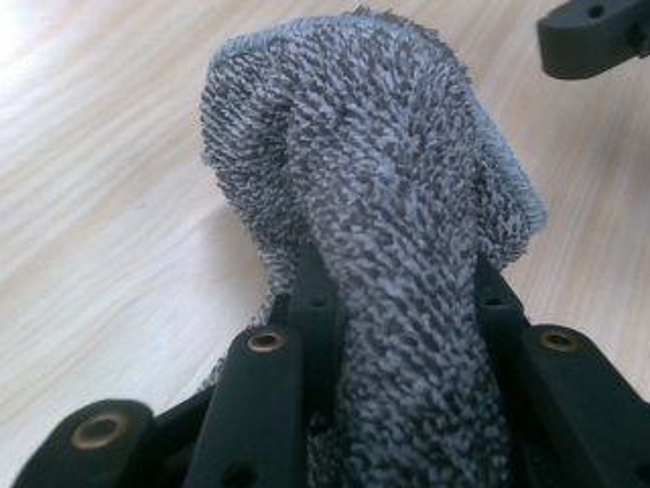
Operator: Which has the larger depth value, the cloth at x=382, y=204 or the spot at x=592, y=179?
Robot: The spot at x=592, y=179.
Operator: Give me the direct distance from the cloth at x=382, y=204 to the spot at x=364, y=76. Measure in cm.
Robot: Roughly 2.5 cm.
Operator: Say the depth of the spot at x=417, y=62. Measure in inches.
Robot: Roughly 3.1 in.
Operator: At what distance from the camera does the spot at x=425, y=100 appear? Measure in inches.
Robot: Roughly 3.0 in.
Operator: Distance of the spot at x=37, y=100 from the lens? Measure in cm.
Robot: Roughly 16.2 cm.
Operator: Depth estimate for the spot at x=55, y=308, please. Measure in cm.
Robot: Roughly 13.3 cm.
